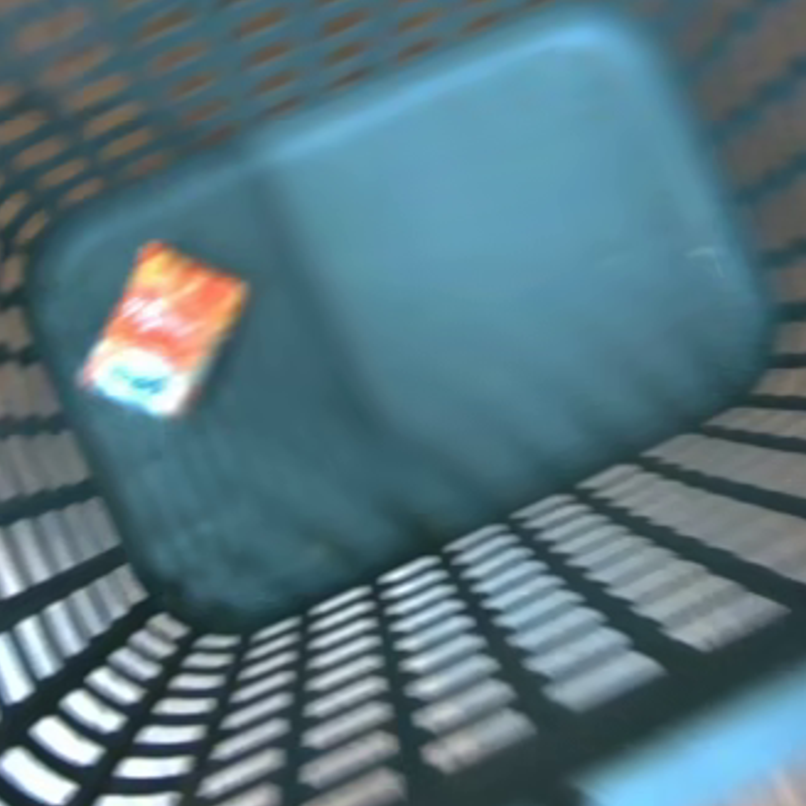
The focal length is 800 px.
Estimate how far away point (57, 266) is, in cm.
40.3
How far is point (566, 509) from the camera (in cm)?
37.5
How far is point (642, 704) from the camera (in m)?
0.181
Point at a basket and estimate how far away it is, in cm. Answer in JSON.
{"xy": [701, 364], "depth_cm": 42.6}
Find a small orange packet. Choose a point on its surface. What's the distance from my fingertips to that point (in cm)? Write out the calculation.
Where the fingertips would meet: pixel (396, 691), depth ≈ 9.5 cm
Small orange packet: pixel (183, 303), depth ≈ 38.3 cm
Ahead = object depth - fingertip depth = 38.3 - 9.5 = 28.8 cm
Right of the fingertips ≈ -10.5 cm
Down from the fingertips ≈ -8.4 cm
Straight-line distance = sqrt(ahead^2 + right^2 + down^2) = sqrt(28.8^2 + (-10.5)^2 + (-8.4)^2) = 31.8 cm
